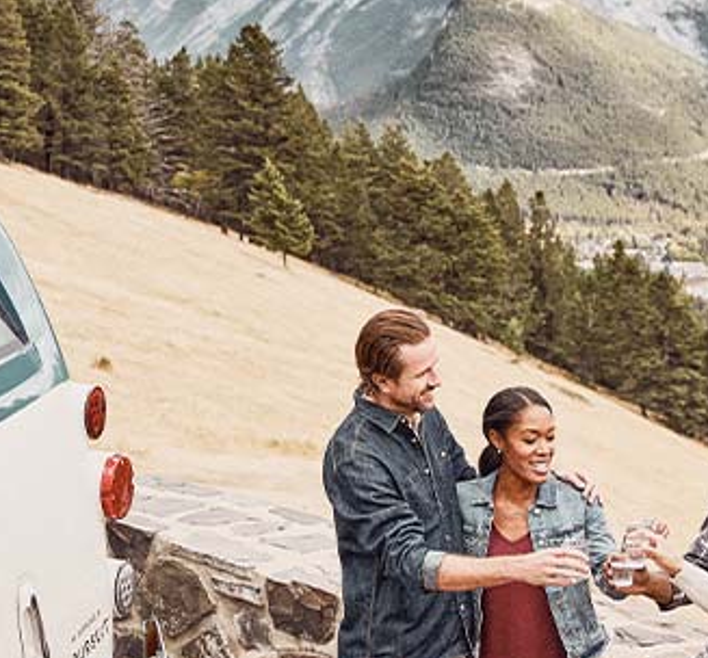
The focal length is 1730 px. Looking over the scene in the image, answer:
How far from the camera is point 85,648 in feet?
15.2

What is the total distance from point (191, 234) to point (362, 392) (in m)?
57.5

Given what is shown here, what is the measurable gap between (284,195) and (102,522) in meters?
61.0

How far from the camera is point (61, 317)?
37142 mm

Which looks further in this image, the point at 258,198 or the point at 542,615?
the point at 258,198

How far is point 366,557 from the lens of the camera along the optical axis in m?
4.84

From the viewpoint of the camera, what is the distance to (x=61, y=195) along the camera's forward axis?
199 feet

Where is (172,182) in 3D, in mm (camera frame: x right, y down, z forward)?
(-7292, -5881, 71150)

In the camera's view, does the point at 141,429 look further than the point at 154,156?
No

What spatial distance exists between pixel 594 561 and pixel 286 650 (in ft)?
4.79

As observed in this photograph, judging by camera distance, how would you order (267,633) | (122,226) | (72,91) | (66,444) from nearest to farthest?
(66,444), (267,633), (122,226), (72,91)

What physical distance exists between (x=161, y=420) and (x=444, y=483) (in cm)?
2481

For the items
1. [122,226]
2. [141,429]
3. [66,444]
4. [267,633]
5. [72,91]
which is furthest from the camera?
[72,91]

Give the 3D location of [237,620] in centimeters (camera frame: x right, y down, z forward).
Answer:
(-41, 103, 617)

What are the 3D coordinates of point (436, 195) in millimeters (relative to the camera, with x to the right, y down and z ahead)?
(3310, -5339, 69764)

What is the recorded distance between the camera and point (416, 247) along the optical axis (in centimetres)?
6938

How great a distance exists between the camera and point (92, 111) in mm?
68402

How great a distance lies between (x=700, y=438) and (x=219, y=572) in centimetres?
6943

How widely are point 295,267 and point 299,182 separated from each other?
5.25 metres

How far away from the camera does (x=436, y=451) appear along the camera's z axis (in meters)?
5.01

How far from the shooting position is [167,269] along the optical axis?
52460 mm

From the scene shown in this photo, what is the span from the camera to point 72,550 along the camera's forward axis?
4.56 meters

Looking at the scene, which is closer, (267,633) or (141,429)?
(267,633)
